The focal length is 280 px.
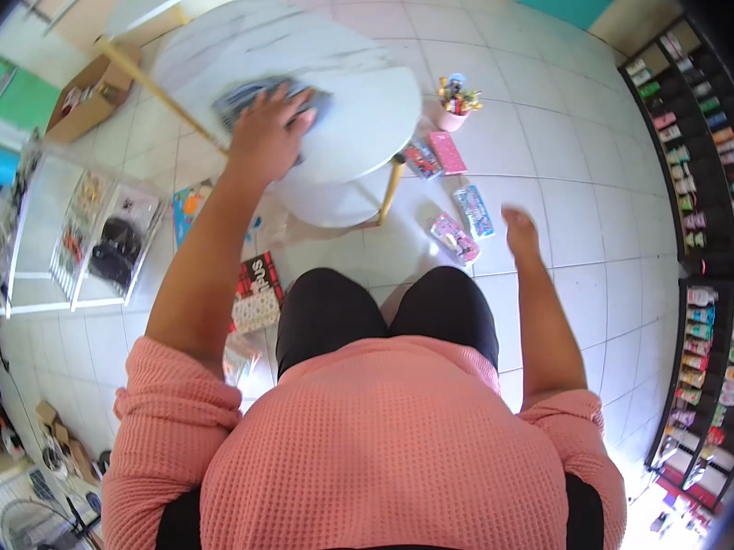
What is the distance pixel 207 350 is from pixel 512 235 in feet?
1.605

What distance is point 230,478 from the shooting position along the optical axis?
147mm

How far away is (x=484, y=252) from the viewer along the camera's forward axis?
2.512 feet

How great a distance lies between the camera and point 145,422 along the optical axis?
15.8cm

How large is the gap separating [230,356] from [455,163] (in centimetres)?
83.9

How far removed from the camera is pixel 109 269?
63.8 centimetres

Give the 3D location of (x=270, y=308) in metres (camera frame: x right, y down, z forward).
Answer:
(-0.251, 0.086, 0.706)

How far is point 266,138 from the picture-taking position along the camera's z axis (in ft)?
0.988

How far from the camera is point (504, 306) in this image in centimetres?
77.8

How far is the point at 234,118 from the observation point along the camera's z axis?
1.090ft

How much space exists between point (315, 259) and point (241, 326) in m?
0.275

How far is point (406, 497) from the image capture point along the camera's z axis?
0.157 m

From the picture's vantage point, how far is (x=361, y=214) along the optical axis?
2.153ft

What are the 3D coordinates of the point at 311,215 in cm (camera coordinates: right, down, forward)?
(-13.5, -14.7, 67.4)

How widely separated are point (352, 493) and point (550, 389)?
338 mm

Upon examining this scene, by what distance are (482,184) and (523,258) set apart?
458mm

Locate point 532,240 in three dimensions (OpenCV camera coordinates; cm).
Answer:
(28.3, -6.1, 42.1)
